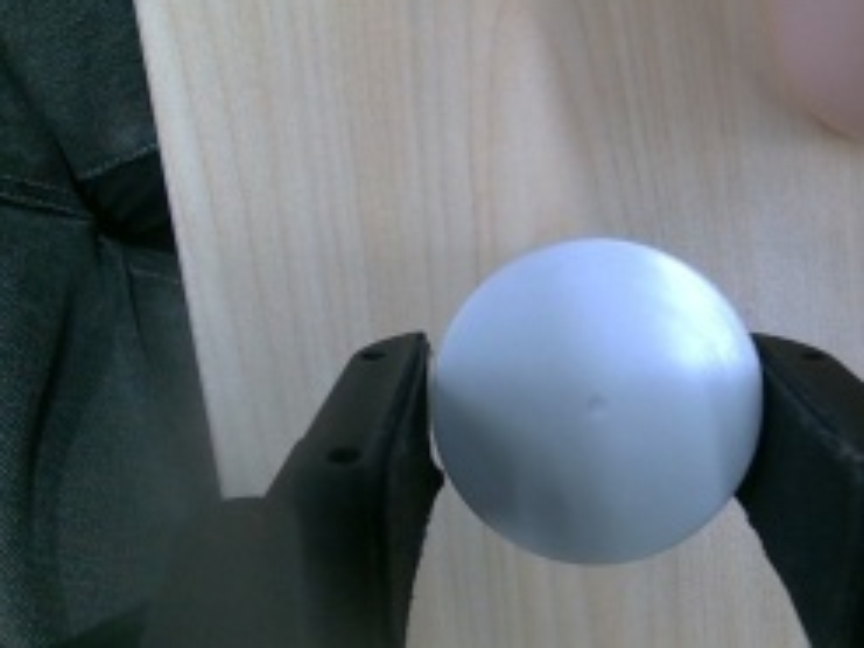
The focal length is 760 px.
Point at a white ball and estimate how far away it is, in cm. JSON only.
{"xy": [596, 390], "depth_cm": 8.8}
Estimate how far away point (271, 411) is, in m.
0.15
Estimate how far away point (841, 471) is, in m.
0.07
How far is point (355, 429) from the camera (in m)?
0.08
